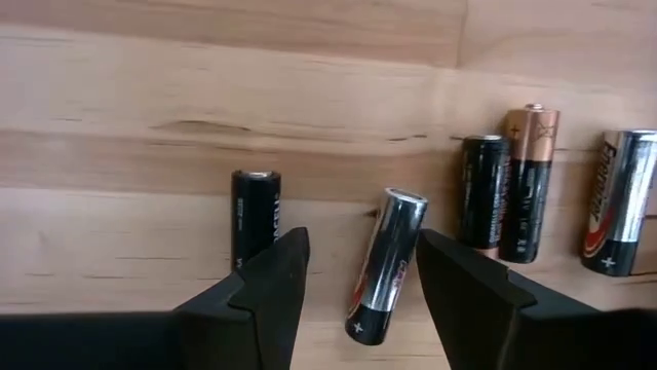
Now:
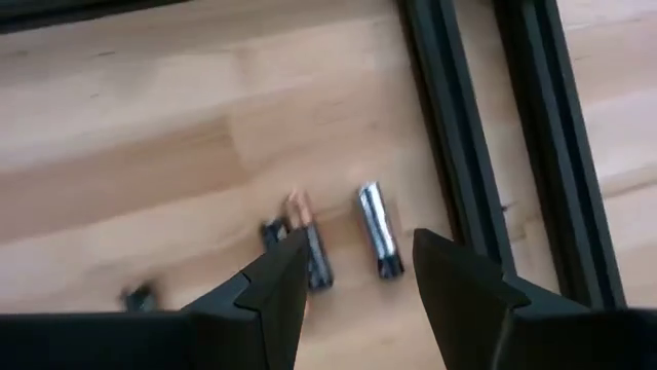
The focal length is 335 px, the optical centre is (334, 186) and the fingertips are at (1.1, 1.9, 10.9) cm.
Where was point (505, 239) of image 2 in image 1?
out of view
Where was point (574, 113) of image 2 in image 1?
out of view
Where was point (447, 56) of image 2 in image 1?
out of view
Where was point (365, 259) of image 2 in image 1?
[573, 232]
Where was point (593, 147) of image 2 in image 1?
out of view
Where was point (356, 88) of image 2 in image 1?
out of view
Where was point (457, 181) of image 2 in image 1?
out of view
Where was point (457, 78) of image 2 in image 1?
out of view
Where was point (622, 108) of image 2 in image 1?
out of view
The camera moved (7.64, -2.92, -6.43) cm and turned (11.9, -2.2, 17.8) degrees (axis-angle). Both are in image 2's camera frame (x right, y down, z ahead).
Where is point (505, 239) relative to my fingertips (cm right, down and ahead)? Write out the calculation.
Same point in image 1: out of view, so can't triangulate
Depth by eye ≈ 17.3 cm
Right of the camera = (x − centre x) × depth ÷ focal length = (505 − 334) × 17.3 ÷ 335 = 8.8 cm
Down from the camera = (y − centre y) × depth ÷ focal length = (239 − 186) × 17.3 ÷ 335 = 2.7 cm
Offset = (right, down, depth) − fingertips = (8.8, 2.7, 17.3) − (1.1, 1.9, 10.9) = (7.7, 0.8, 6.4) cm
Is that point where the fingertips would close? no
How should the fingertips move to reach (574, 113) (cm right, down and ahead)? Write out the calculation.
Same point in image 1: out of view, so can't triangulate
Depth by eye ≈ 17.5 cm
Right of the camera = (x − centre x) × depth ÷ focal length = (574 − 334) × 17.5 ÷ 335 = 12.5 cm
Down from the camera = (y − centre y) × depth ÷ focal length = (113 − 186) × 17.5 ÷ 335 = -3.8 cm
Offset = (right, down, depth) − fingertips = (12.5, -3.8, 17.5) − (1.1, 1.9, 10.9) = (11.4, -5.7, 6.6) cm
Is that point where the fingertips would close? no
